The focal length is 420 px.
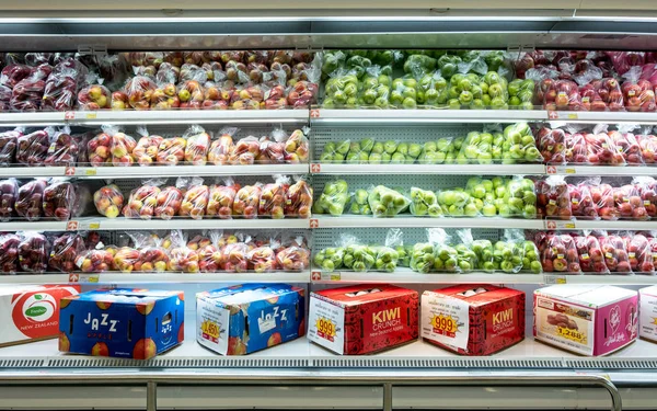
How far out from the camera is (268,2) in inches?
80.6

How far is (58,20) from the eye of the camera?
7.09 feet

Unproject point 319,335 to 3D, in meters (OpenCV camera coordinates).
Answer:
(-0.05, 0.71, 2.29)

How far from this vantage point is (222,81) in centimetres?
267

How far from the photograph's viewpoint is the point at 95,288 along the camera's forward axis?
284 centimetres

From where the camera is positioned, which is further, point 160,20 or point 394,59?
point 394,59

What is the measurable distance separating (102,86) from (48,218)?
85 centimetres

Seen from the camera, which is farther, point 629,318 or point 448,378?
point 629,318

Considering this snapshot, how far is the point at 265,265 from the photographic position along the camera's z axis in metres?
2.37

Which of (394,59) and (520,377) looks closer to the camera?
(520,377)

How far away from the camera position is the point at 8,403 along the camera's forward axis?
2.13 metres

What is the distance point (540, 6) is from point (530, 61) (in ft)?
2.30

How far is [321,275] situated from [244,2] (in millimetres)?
1448

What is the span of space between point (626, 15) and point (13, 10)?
3.03 m

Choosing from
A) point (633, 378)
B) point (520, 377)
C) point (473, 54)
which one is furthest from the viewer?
point (473, 54)

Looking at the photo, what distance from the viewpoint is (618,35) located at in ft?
8.04

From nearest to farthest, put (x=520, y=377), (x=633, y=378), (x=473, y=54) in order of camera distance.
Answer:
(x=520, y=377) < (x=633, y=378) < (x=473, y=54)

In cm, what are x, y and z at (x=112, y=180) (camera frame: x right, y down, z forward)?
(-144, -17, 279)

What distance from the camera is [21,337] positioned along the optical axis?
2.38 metres

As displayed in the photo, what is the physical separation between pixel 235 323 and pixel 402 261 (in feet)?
3.45

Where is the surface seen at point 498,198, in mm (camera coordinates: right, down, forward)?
(1035, -40, 2553)

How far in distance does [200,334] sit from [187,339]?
0.18 m

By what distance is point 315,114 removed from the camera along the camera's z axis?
2355mm
